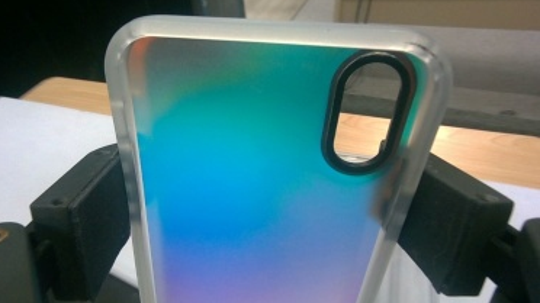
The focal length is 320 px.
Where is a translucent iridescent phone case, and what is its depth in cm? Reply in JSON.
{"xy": [267, 221], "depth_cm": 9.0}
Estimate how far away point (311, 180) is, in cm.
8.3
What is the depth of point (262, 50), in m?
0.070
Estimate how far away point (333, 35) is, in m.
0.069
